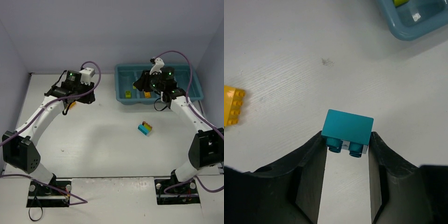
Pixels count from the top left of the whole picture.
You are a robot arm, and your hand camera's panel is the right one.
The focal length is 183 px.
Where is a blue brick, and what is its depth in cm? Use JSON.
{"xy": [347, 123], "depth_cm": 12.0}
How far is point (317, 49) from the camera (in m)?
0.333
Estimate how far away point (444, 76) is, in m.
0.371
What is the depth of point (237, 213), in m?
0.042
